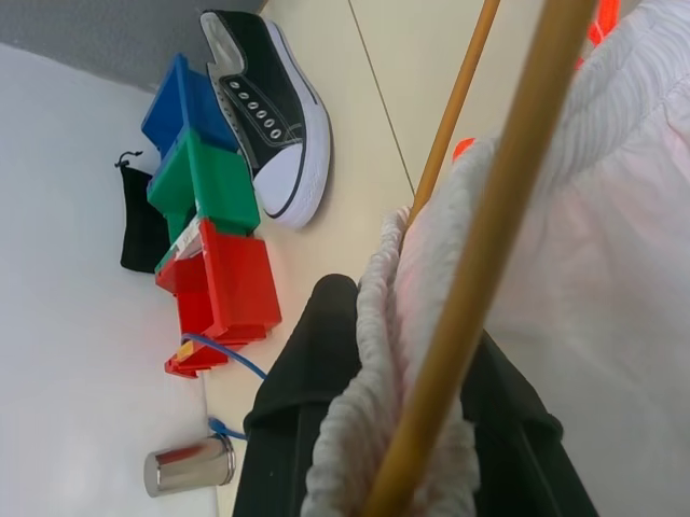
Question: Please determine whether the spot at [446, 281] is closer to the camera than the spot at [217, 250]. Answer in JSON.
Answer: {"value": true}

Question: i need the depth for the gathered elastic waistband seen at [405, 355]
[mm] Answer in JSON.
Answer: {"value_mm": 80}

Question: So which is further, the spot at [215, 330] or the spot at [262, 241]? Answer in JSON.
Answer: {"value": "spot at [262, 241]"}

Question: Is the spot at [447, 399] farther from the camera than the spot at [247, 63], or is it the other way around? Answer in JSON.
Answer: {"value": "spot at [247, 63]"}

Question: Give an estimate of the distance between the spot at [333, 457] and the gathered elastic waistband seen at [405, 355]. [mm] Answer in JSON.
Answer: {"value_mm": 25}

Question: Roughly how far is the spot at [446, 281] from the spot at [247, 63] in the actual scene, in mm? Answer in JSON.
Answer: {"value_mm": 440}

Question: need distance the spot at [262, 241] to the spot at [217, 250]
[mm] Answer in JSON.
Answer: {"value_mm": 63}

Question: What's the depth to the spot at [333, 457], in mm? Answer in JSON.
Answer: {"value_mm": 61}

